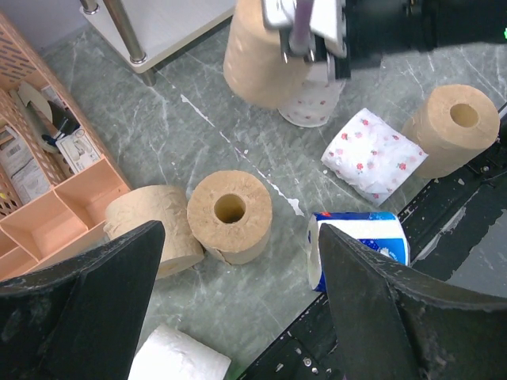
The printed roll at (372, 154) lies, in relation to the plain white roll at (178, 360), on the right side of it in the image.
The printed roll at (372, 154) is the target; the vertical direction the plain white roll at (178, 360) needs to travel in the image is up.
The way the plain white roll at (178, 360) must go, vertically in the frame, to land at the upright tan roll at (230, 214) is up.
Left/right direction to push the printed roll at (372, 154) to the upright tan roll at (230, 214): left.
